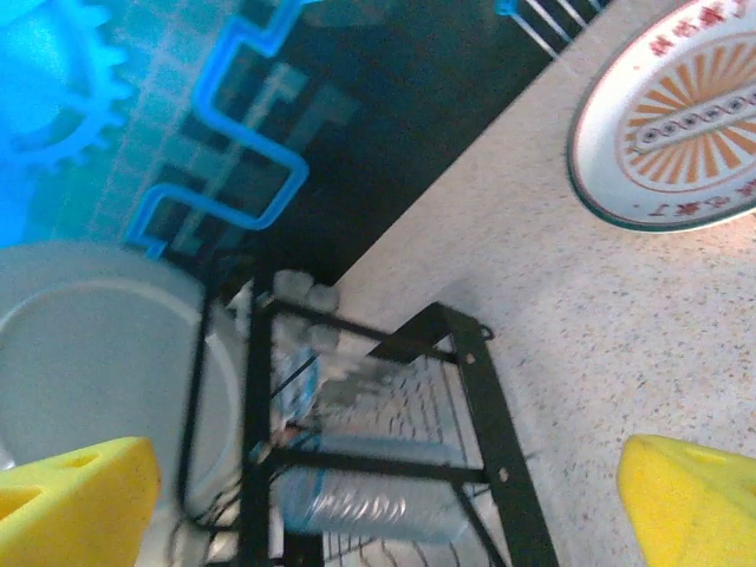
Determine whether the plate @ 663,147 is within 20 centimeters of the end-effector fingertips. Write 1 for yes and 0 for no.
0

